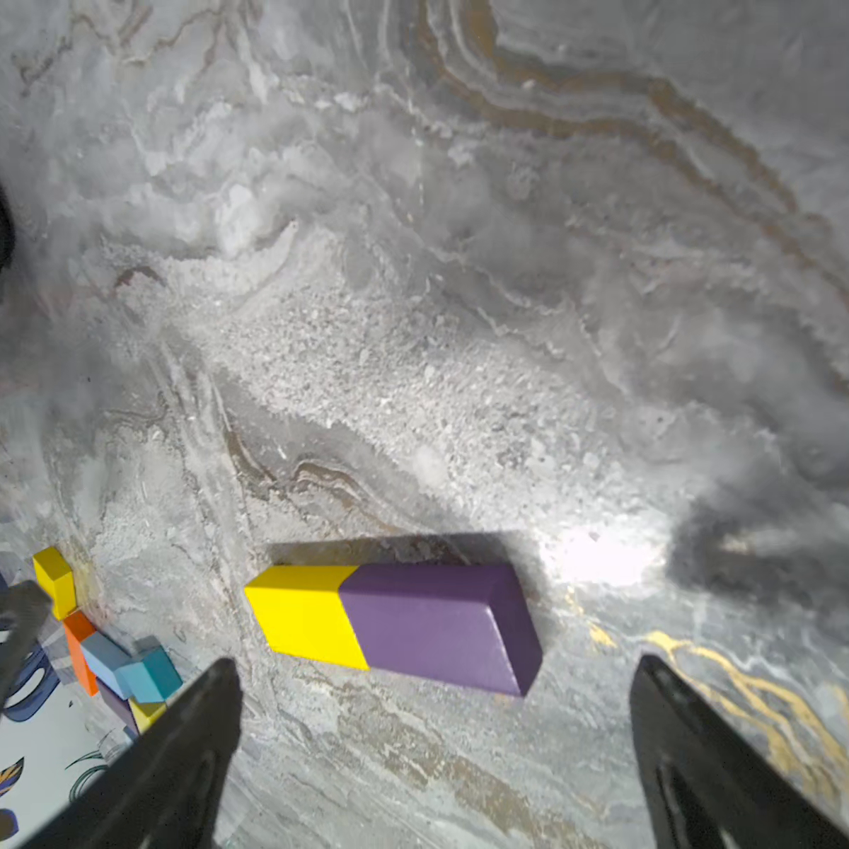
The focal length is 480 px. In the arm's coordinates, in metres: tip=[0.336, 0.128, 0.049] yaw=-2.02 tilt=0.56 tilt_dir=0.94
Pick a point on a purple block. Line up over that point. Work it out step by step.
Purple block: at (440, 620)
Spot straight below the gripper: (531, 557)
Offset right in the picture ≈ -0.019 m
Offset up in the picture ≈ -0.017 m
Picture right, in the arm's axes = (cos(yaw), sin(yaw)) = (cos(-2.02), sin(-2.02)) = (-0.434, -0.901)
Picture up, in the arm's axes = (-sin(yaw), cos(yaw)) = (0.901, -0.434)
Move = offset right · picture right + offset up · picture up = -0.019 · (-0.434, -0.901) + (-0.017) · (0.901, -0.434) = (-0.007, 0.024) m
New position = tip + move = (0.336, 0.128) + (-0.007, 0.024) = (0.329, 0.152) m
Length of the move = √((-0.007)² + 0.024²) = 0.025 m
Lined up already (within 0.02 m)? 0.025 ≥ 0.02, so no
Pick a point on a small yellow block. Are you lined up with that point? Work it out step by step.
Small yellow block: at (53, 570)
Spot straight below the gripper: (531, 557)
Offset right in the picture ≈ -0.388 m
Offset up in the picture ≈ -0.165 m
Picture right, in the arm's axes = (cos(yaw), sin(yaw)) = (cos(-2.02), sin(-2.02)) = (-0.434, -0.901)
Picture up, in the arm's axes = (-sin(yaw), cos(yaw)) = (0.901, -0.434)
Move = offset right · picture right + offset up · picture up = -0.388 · (-0.434, -0.901) + (-0.165) · (0.901, -0.434) = (0.020, 0.421) m
New position = tip + move = (0.336, 0.128) + (0.020, 0.421) = (0.356, 0.549) m
Length of the move = √(0.020² + 0.421²) = 0.421 m
Lined up (within 0.02 m)? 0.421 ≥ 0.02, so no
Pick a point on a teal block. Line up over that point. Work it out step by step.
Teal block: at (152, 679)
Spot straight below the gripper: (531, 557)
Offset right in the picture ≈ -0.248 m
Offset up in the picture ≈ -0.186 m
Picture right, in the arm's axes = (cos(yaw), sin(yaw)) = (cos(-2.02), sin(-2.02)) = (-0.434, -0.901)
Picture up, in the arm's axes = (-sin(yaw), cos(yaw)) = (0.901, -0.434)
Move = offset right · picture right + offset up · picture up = -0.248 · (-0.434, -0.901) + (-0.186) · (0.901, -0.434) = (-0.060, 0.304) m
New position = tip + move = (0.336, 0.128) + (-0.060, 0.304) = (0.276, 0.432) m
Length of the move = √((-0.060)² + 0.304²) = 0.310 m
Lined up already (within 0.02 m)? 0.310 ≥ 0.02, so no
